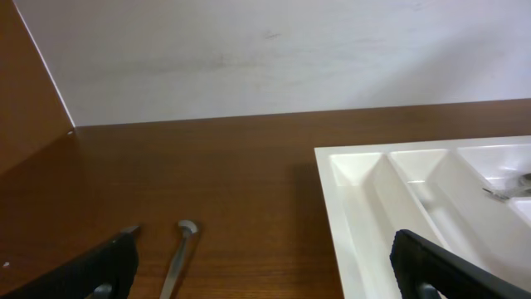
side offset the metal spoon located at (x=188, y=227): left by 9.7 cm
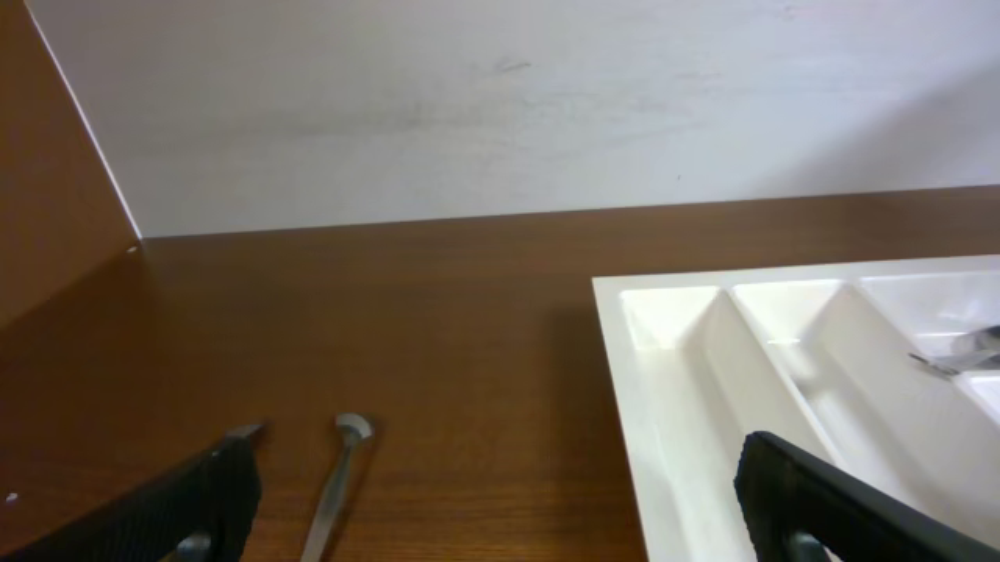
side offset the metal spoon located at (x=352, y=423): left by 10.0 cm
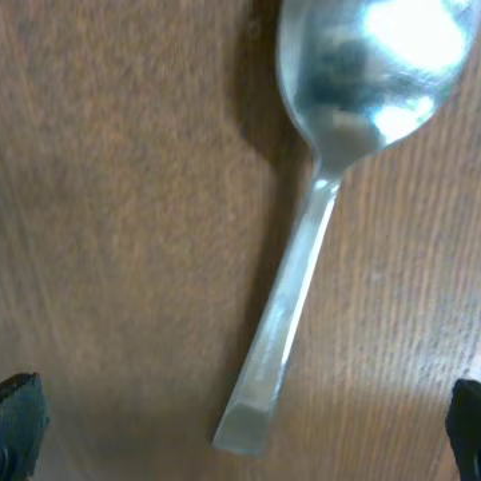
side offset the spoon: right by 2.8 cm
